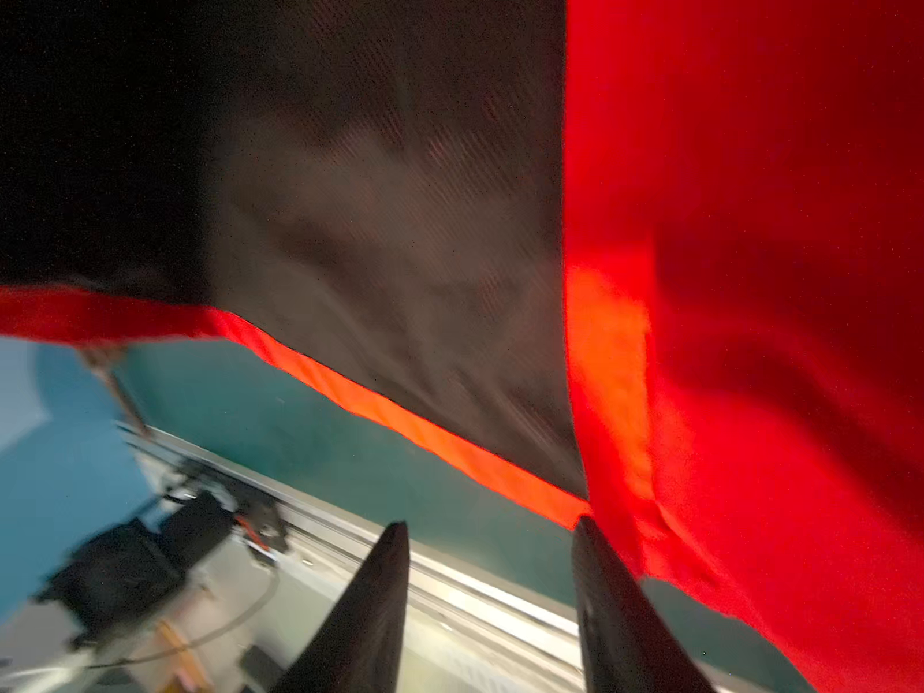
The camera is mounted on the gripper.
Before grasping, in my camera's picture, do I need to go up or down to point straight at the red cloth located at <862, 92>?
up

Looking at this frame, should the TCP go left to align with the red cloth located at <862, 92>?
no

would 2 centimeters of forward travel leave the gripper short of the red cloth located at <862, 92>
yes

